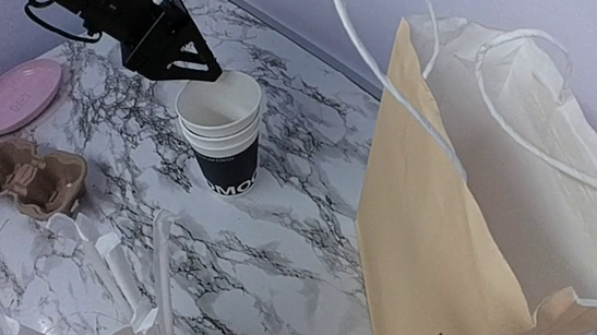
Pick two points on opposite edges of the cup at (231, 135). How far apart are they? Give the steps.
True size ≈ 7.6 cm
Endpoints: (183, 135), (258, 135)
Size in the image = 258 - 183 = 75 px
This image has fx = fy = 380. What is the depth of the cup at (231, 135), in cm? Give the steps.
Distance = focal length * true size / size in the image = 380 * 7.6 / 75 = 38.5 cm
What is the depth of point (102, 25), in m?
0.266
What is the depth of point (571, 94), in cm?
21.1
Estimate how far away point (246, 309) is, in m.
0.371
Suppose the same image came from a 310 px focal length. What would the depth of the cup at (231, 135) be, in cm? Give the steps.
Distance = focal length * true size / size in the image = 310 * 7.6 / 75 = 31.4 cm
